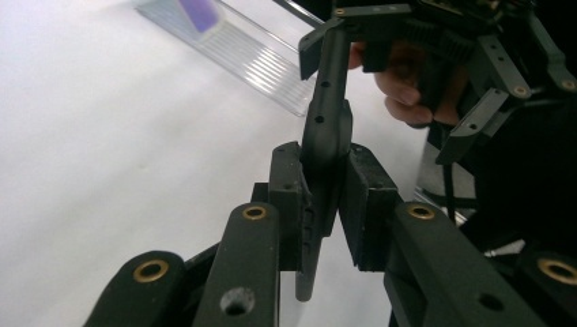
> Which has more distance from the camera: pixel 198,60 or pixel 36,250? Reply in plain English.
Comparing pixel 36,250 with pixel 198,60, the object at greater depth is pixel 198,60.
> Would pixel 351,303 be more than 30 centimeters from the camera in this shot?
No
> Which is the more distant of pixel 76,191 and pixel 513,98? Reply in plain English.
Of the pair pixel 76,191 and pixel 513,98, the one farther out is pixel 76,191.
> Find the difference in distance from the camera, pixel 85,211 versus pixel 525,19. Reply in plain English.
The range offset of pixel 85,211 beyond pixel 525,19 is 4.3 centimeters.
